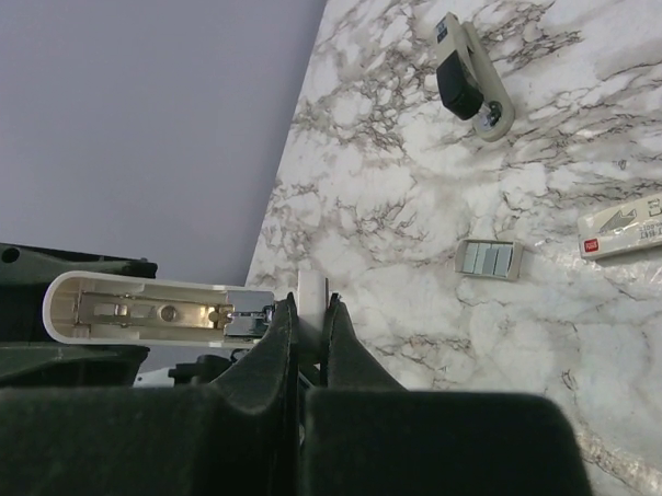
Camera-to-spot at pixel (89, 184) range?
Roughly 69.9 cm.
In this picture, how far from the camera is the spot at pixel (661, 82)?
Roughly 28.0 cm.
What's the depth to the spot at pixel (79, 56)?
Roughly 66.4 cm.
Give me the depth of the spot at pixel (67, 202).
Roughly 68.8 cm.
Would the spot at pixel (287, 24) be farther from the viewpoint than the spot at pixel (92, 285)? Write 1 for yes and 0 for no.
1
